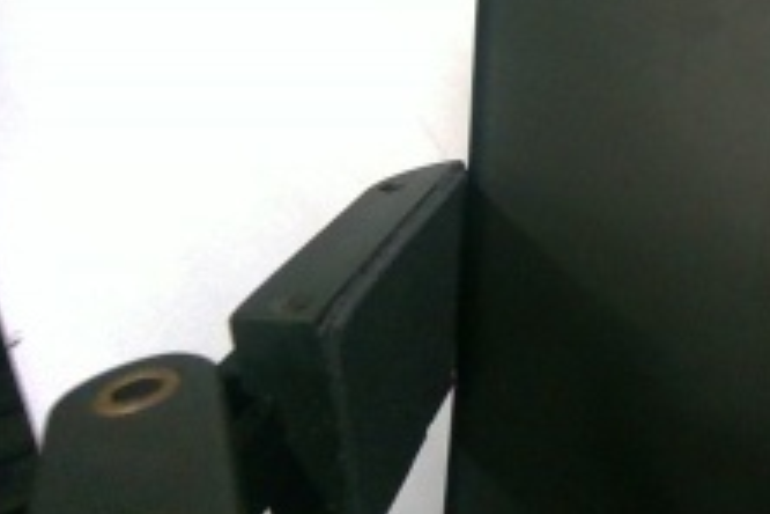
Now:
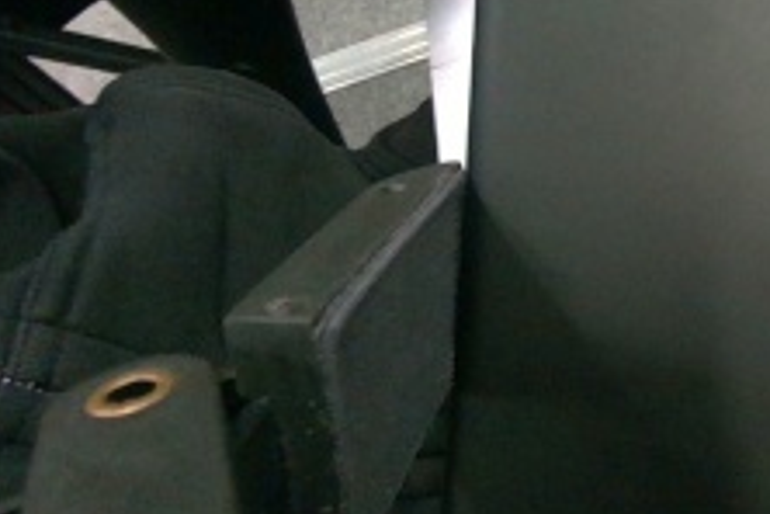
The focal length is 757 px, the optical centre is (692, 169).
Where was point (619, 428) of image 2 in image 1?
moved
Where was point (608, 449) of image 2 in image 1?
moved
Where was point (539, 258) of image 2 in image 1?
moved
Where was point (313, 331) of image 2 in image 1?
on the gripper
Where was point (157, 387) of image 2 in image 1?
on the gripper
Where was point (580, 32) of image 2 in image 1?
moved
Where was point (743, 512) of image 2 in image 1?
moved
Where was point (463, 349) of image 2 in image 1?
on the gripper
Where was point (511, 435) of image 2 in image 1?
moved
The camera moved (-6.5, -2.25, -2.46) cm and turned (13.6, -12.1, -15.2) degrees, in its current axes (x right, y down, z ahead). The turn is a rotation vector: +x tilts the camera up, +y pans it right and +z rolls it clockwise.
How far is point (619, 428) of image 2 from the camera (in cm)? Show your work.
In image 1: it moved, so can't triangulate
Depth ≈ 7.9 cm
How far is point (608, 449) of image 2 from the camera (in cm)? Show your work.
In image 1: it moved, so can't triangulate
Depth ≈ 7.9 cm
